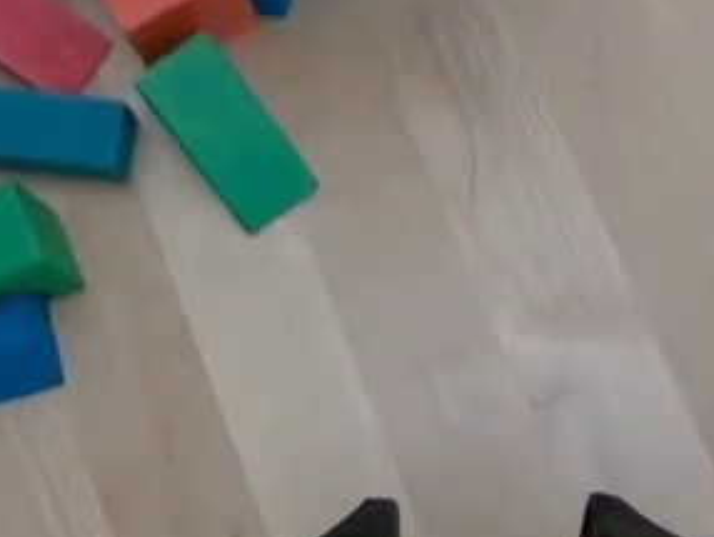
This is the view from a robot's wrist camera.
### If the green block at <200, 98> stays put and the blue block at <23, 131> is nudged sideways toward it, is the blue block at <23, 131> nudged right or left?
Right.

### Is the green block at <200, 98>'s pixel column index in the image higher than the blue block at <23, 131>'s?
Yes.

